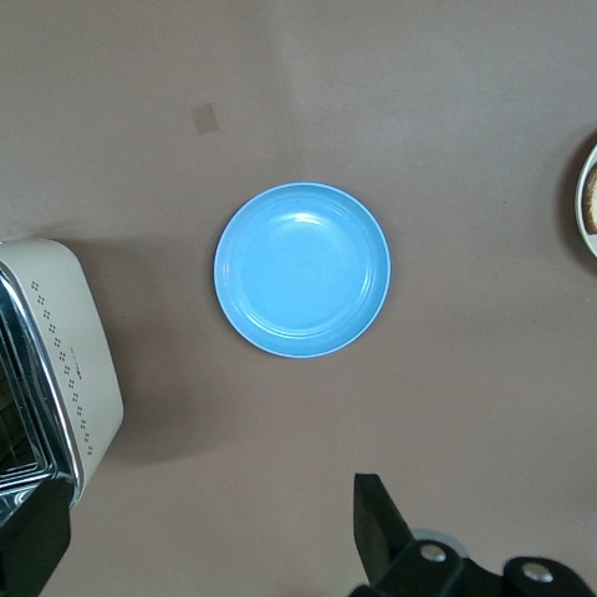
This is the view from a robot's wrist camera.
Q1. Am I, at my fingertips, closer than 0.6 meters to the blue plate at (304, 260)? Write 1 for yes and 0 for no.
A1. 1

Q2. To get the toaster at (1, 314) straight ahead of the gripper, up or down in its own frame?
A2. up

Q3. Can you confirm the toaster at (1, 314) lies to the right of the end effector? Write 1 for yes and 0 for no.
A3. 0

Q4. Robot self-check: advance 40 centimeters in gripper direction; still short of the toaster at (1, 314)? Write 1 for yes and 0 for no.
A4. 0

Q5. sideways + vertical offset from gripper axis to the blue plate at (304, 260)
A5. right by 0.077 meters; up by 0.077 meters

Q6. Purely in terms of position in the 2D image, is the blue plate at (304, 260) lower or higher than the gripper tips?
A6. higher

